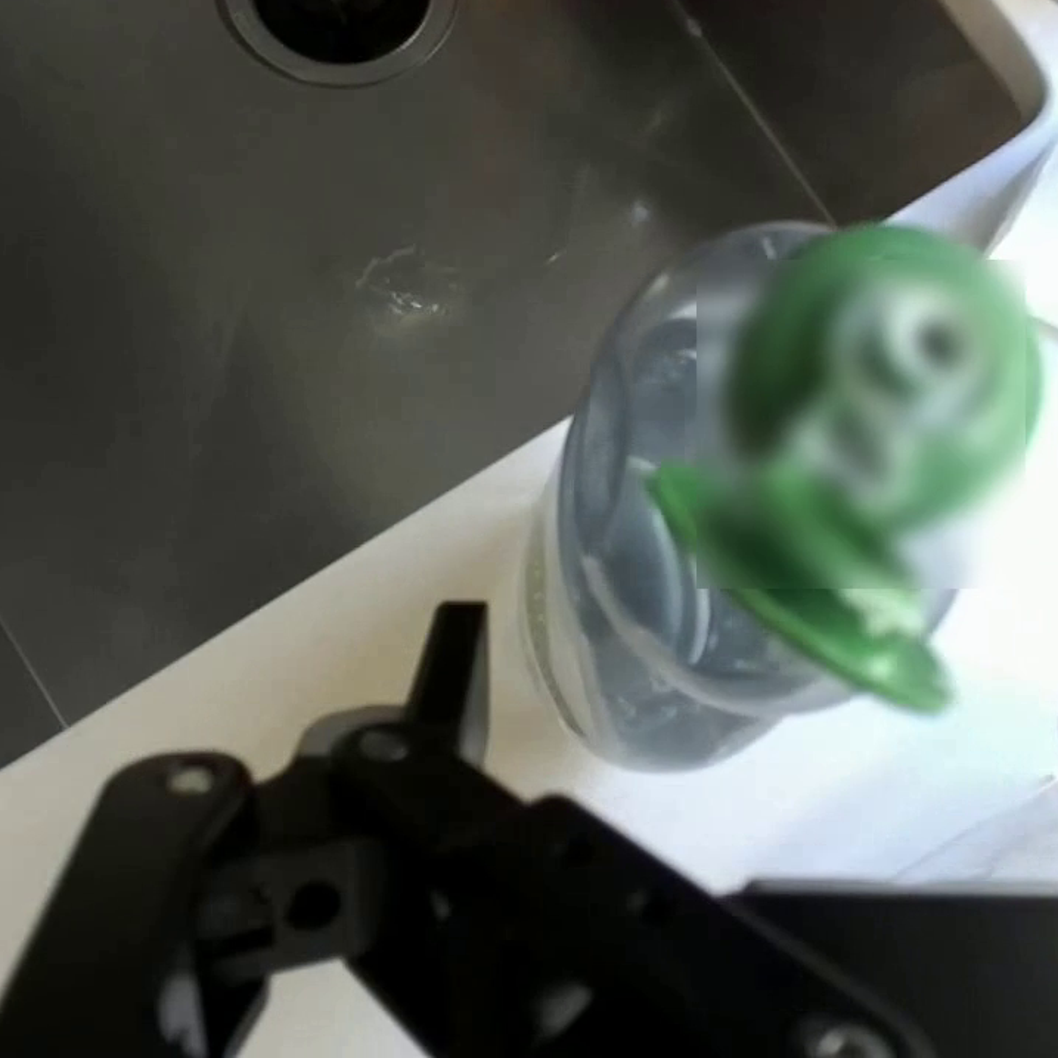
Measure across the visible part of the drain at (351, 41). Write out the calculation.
Physical span ≈ 9.7 cm
Endpoints: (241, 41), (441, 41)
Apparent span = 441 − 241 = 200 px
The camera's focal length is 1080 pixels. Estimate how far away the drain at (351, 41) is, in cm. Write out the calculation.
Distance from the camera = focal length × physical span ÷ apparent span = 1080 × 9.7 ÷ 200 = 52.4 cm
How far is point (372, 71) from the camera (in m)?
0.530
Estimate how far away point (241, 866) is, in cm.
10.4
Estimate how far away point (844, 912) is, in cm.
9.3
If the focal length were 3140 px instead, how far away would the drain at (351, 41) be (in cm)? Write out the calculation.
Distance from the camera = focal length × physical span ÷ apparent span = 3140 × 9.7 ÷ 200 = 152.3 cm
